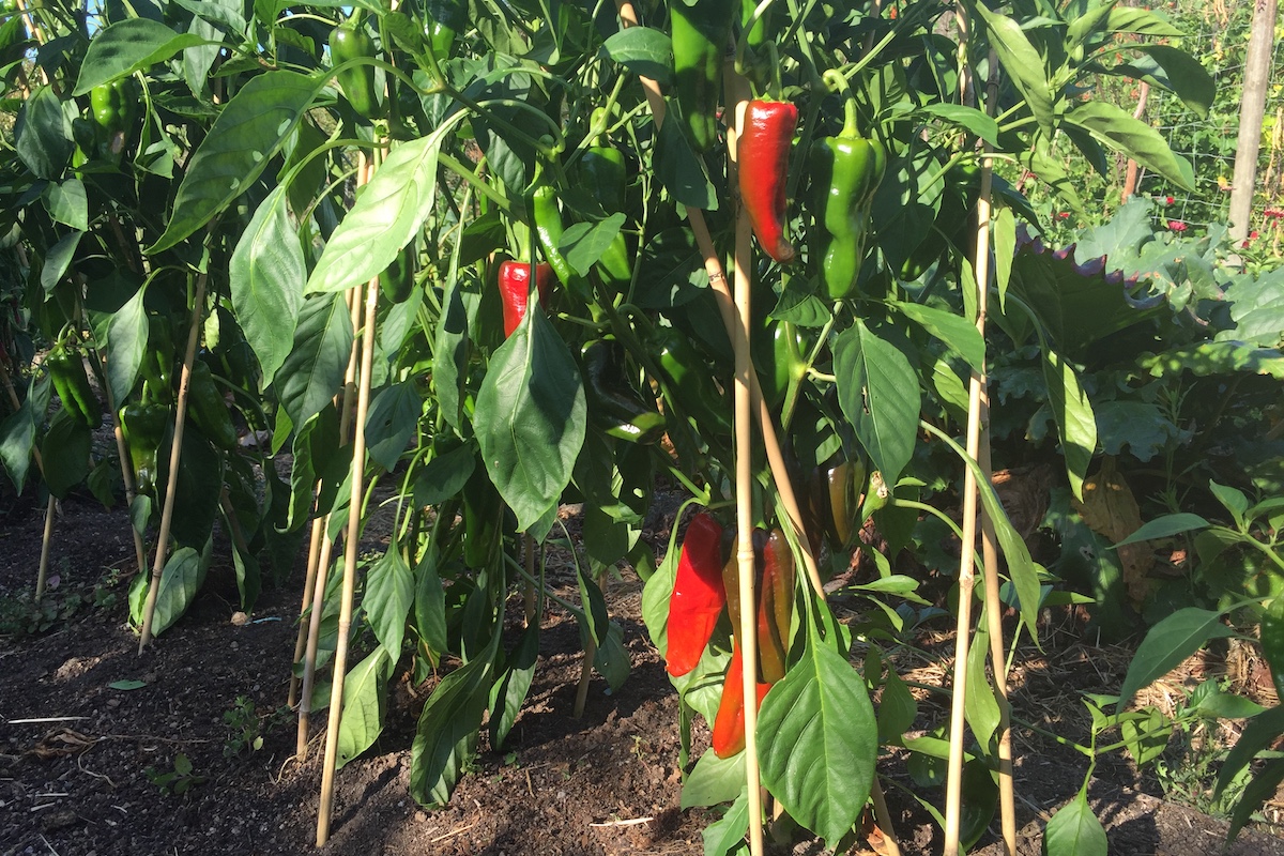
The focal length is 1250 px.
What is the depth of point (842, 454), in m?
0.909
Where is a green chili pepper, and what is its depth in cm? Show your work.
Location: (845, 201)
Opposite edges: (837, 300), (850, 98)
Apparent size = sqrt((850 - 837)^2 + (300 - 98)^2) = 202 px
True size: about 12.3 cm
Distance = focal length * true size / apparent size = 1250 * 12.3 / 202 = 76.1 cm
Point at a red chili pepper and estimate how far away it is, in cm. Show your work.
Location: (766, 172)
Opposite edges: (765, 102), (773, 258)
Apparent size = sqrt((773 - 765)^2 + (258 - 102)^2) = 156 px
True size: about 9.5 cm
Distance = focal length * true size / apparent size = 1250 * 9.5 / 156 = 76.1 cm
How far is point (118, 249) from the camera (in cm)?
148.2
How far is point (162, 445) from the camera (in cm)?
147.9
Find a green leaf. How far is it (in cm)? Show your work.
Location: (820, 742)
Opposite edges: (822, 606), (829, 844)
Apparent size = sqrt((829 - 822)^2 + (844 - 606)^2) = 238 px
True size: about 15.6 cm
Distance = focal length * true size / apparent size = 1250 * 15.6 / 238 = 81.9 cm
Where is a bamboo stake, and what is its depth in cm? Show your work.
Location: (325, 535)
Opposite edges: (300, 757), (361, 161)
Apparent size = sqrt((361 - 300)^2 + (757 - 161)^2) = 599 px
True size: about 55.1 cm
Distance = focal length * true size / apparent size = 1250 * 55.1 / 599 = 115.0 cm
